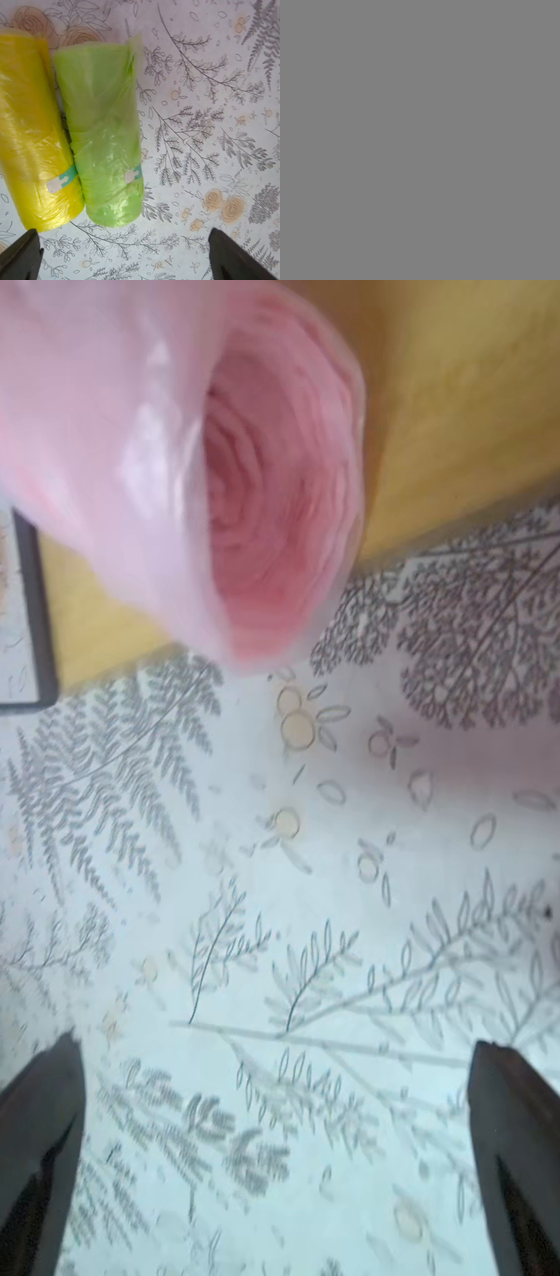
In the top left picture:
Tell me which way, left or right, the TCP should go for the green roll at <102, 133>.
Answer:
Left
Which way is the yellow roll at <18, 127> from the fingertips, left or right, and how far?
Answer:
Left: 67 mm
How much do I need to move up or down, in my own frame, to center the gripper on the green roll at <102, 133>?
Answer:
Up: 35 mm
